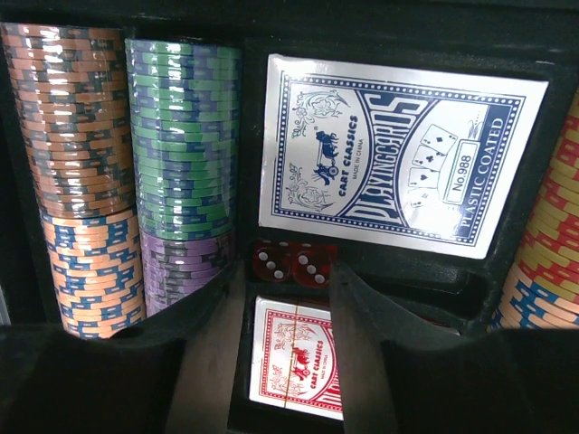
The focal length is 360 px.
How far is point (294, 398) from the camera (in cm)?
18.0
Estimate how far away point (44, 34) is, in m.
0.113
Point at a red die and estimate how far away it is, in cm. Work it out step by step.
Pixel: (272, 257)
Edge pixels: (252, 260), (291, 262)
Apparent span = √((291 − 252)² + (262 − 260)²) = 39 px
Real span ≈ 1.7 cm
Depth = focal length × real span ÷ apparent span = 360 × 1.7 ÷ 39 = 15.7 cm
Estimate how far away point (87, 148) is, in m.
0.130
